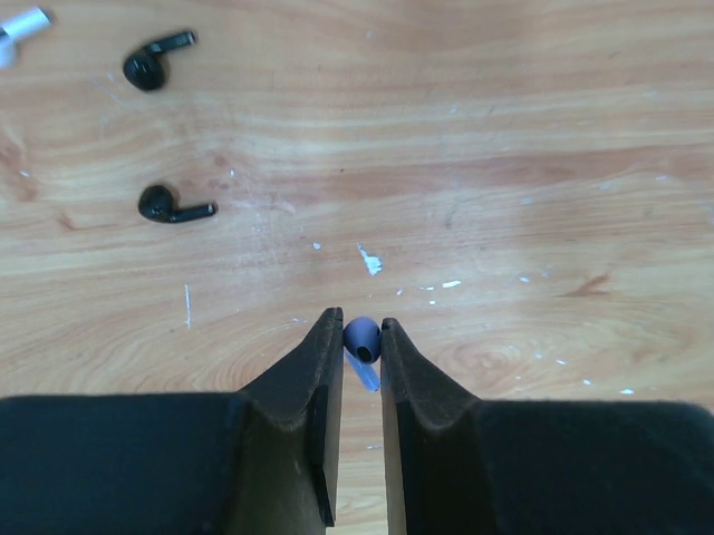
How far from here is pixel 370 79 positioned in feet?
0.63

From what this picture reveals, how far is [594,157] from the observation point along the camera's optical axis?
0.21 meters

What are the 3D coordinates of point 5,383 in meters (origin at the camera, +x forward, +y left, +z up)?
(0.220, 0.184, -0.058)

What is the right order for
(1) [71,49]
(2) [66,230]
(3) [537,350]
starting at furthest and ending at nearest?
1. (3) [537,350]
2. (2) [66,230]
3. (1) [71,49]

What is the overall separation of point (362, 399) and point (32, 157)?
19.4cm

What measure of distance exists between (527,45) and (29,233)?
24.3cm

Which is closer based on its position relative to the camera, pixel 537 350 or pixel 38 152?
pixel 38 152

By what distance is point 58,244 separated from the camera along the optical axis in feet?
0.67

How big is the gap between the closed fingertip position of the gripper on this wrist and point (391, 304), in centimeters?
7.4

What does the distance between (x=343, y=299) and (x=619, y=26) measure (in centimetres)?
17.8

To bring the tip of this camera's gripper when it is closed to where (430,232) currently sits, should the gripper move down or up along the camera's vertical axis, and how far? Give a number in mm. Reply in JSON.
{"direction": "up", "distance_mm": 38}

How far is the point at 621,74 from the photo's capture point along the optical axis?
7.79 inches

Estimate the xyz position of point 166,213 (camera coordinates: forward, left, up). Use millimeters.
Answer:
(195, 89, 26)

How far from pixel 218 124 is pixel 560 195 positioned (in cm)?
16.4

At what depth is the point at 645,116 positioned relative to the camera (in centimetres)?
20.4

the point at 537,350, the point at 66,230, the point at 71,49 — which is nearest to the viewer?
the point at 71,49

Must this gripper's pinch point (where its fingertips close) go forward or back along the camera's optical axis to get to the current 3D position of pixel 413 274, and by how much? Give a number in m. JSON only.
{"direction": "forward", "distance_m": 0.069}

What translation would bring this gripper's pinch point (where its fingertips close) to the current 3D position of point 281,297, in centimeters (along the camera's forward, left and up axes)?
(6.8, 4.0, 0.6)

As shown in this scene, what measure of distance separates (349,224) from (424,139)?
5.2 cm

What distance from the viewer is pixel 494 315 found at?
0.745 feet

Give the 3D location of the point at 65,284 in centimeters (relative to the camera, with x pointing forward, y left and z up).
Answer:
(20.8, 14.4, -0.6)

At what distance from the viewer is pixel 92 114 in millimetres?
188

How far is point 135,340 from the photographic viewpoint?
218mm

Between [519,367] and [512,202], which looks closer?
[512,202]

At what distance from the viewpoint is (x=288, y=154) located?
0.651 ft

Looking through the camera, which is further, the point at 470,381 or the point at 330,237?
the point at 470,381

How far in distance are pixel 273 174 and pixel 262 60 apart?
48 mm
